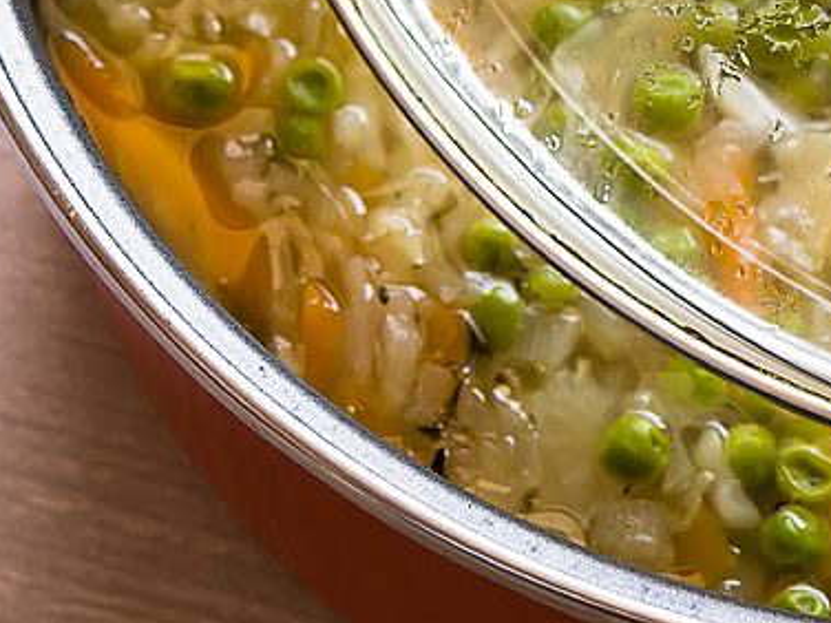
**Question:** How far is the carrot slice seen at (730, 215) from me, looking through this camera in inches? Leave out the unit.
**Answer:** 15

